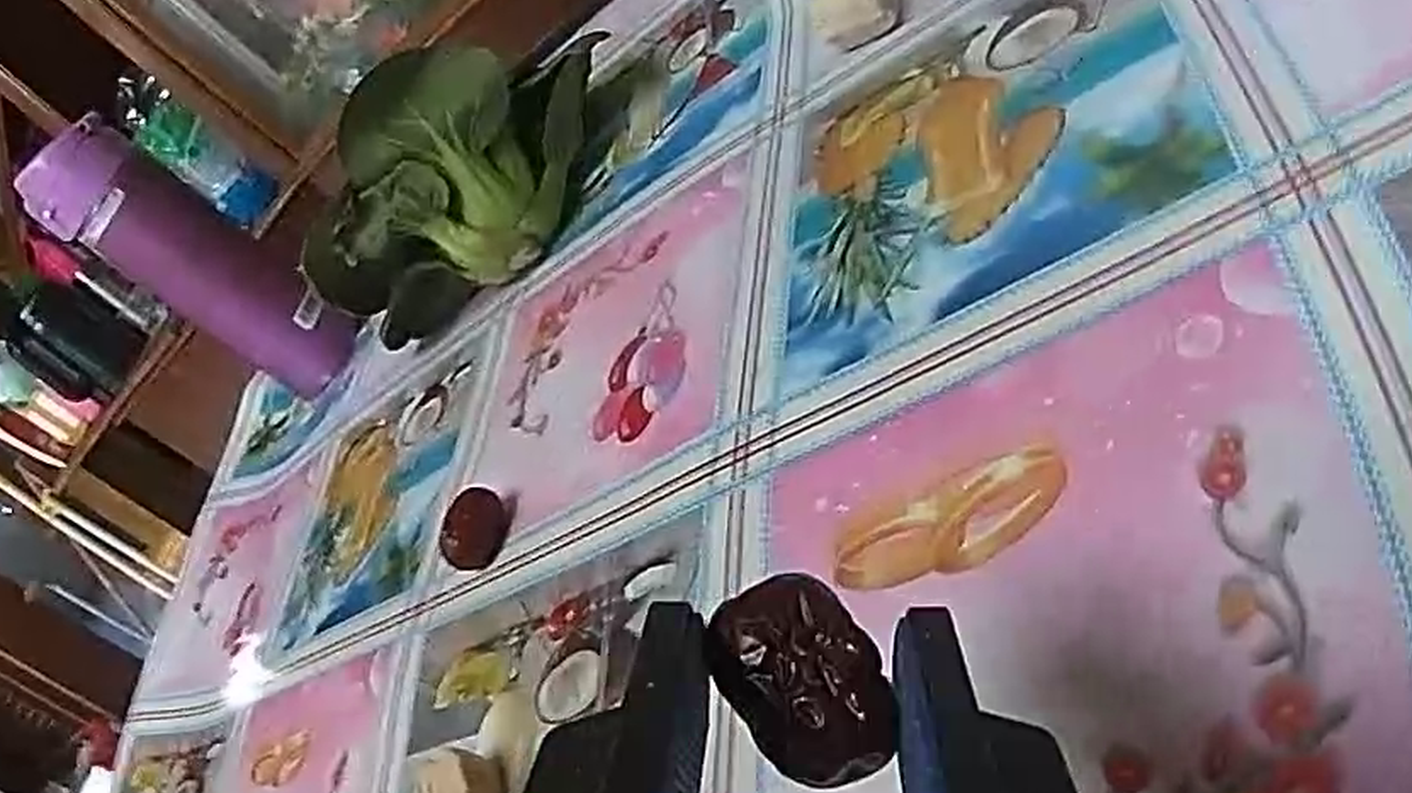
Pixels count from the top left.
[request] Along whichever side is longest, how long is the dark red date at pixel [801, 695]? Measure in inches.
[reply] 1.0
[request] Find the true width of the dark red date at pixel [801, 695]. Measure in inches.
[reply] 0.7
[request] What's the length of the vector from the table at pixel [1407, 318] to the dark red date at pixel [801, 695]? Measure in inches.
[reply] 4.7
[request] Which is further off, the table at pixel [1407, 318] or the dark red date at pixel [801, 695]?
[reply] table
